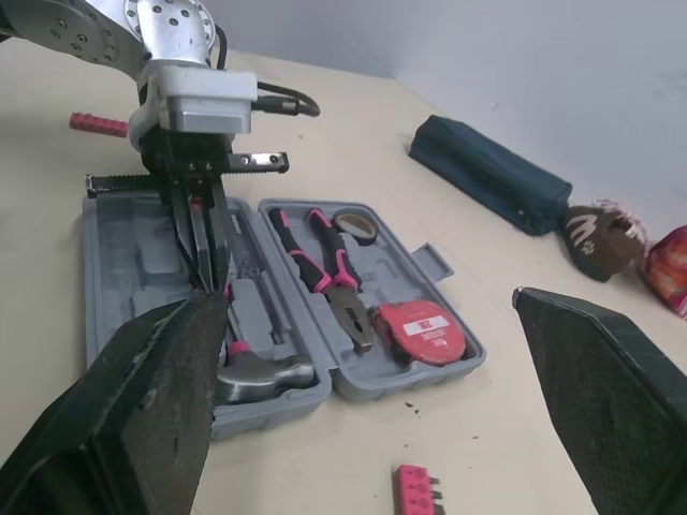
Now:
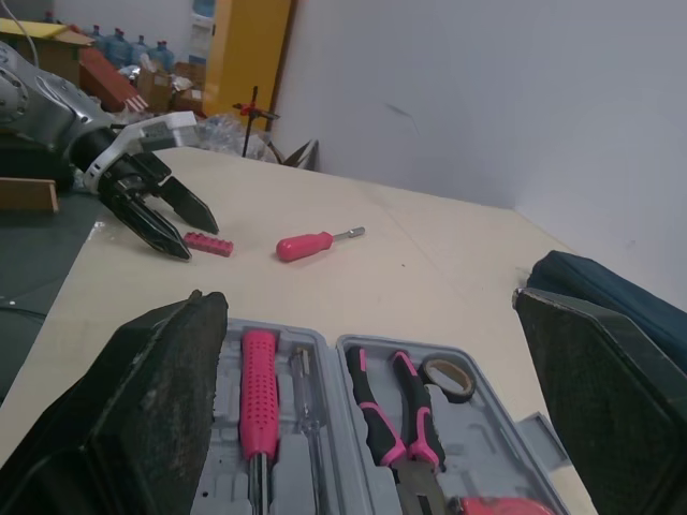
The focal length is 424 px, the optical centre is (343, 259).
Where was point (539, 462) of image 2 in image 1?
[429, 277]
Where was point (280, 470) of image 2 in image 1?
[237, 305]
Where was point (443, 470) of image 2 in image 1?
[361, 291]
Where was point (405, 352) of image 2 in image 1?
[318, 209]
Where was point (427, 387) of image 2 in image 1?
[341, 235]
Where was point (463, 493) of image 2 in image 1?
[377, 303]
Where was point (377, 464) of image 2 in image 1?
[311, 291]
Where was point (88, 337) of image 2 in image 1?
[10, 224]
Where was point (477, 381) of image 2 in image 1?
[379, 227]
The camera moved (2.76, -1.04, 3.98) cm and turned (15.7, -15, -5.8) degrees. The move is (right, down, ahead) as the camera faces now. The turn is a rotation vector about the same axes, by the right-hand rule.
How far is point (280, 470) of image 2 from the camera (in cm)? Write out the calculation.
Same point in image 1: (237, 305)
Lens distortion: small
Corrected for the turn = (237, 305) rotated by (-15.7, 15, 5.8) degrees = (337, 420)
Disparity in x = 337 − 280 = 57 px
Pixels from centre = 337 − 343 = -6 px
Depth = (focal length × move right − pixels from centre × move ahead) / disparity = (424 × 2.76 − (-6) × 3.98) / 57 = (1170.24 − (-23.88)) / 57 = 1194.12 / 57 = 20.9 cm
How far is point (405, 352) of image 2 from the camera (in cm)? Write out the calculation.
Same point in image 1: (318, 209)
Lens distortion: small
Corrected for the turn = (318, 209) rotated by (-15.7, 15, 5.8) degrees = (430, 330)
Disparity in x = 430 − 405 = 25 px
Pixels from centre = 430 − 343 = 87 px
Depth = (focal length × move right − pixels from centre × move ahead) / disparity = (424 × 2.76 − 87 × 3.98) / 25 = (1170.24 − 346.26) / 25 = 823.98 / 25 = 33.0 cm
